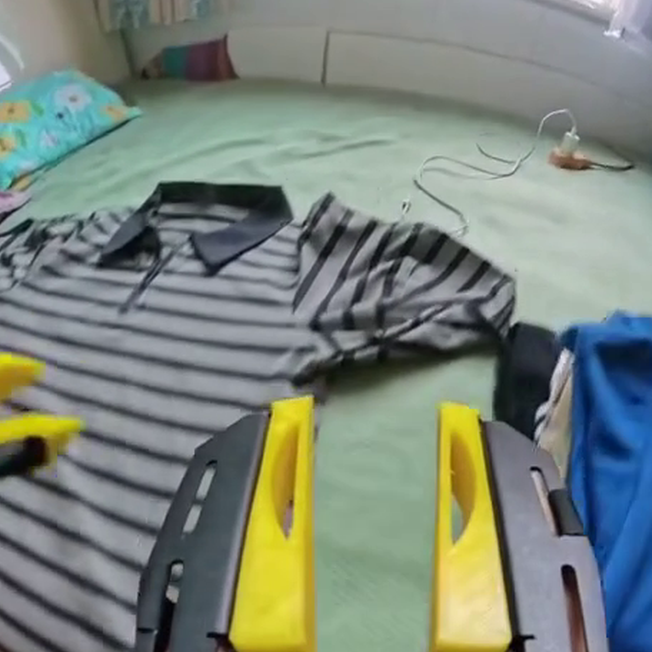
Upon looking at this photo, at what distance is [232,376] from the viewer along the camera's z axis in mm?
386

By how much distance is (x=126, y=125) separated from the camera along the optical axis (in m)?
1.064

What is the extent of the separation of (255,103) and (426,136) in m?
0.512

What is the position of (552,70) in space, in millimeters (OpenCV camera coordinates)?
(665, -851, 1028)

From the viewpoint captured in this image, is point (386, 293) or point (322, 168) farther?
point (322, 168)

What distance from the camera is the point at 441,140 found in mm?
910

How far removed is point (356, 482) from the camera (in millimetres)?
315

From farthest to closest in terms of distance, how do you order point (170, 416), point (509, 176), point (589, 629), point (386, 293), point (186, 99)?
point (186, 99) → point (509, 176) → point (386, 293) → point (170, 416) → point (589, 629)

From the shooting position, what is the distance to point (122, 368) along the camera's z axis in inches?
15.90

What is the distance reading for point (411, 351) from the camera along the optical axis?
405 mm

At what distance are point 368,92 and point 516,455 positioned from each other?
4.534ft

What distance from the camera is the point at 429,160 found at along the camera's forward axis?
0.815 m

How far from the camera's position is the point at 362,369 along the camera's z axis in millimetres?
400

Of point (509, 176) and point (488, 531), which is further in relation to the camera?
point (509, 176)

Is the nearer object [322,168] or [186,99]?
[322,168]

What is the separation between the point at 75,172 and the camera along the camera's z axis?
861 millimetres

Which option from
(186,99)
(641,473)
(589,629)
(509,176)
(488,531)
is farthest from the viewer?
(186,99)

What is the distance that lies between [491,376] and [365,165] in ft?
1.837

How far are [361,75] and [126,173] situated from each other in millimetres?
860

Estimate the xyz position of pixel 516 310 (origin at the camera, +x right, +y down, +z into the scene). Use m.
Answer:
(0.235, -0.026, 0.462)

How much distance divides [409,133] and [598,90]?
0.711 metres

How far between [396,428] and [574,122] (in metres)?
1.307

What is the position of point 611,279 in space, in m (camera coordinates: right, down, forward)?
(0.437, -0.094, 0.527)
